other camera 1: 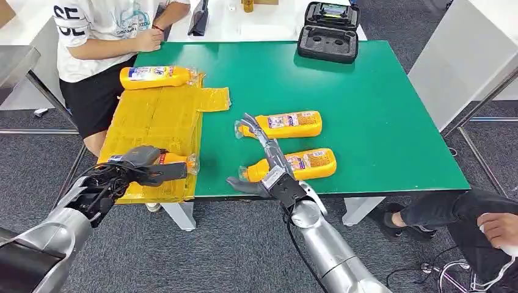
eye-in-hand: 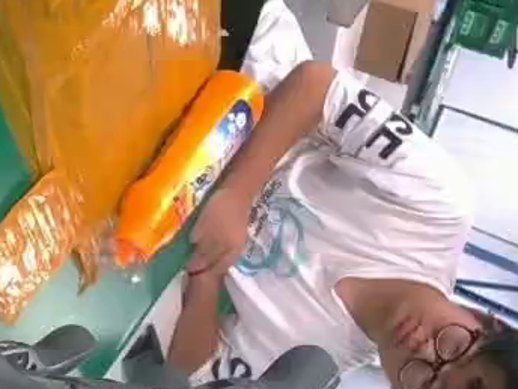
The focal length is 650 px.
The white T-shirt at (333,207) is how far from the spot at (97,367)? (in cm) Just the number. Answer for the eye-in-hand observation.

46.0

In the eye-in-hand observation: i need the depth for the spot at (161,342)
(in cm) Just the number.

109.9

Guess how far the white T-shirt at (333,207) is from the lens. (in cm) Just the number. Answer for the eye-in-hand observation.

109.7

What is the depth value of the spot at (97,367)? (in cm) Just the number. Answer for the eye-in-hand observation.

89.1

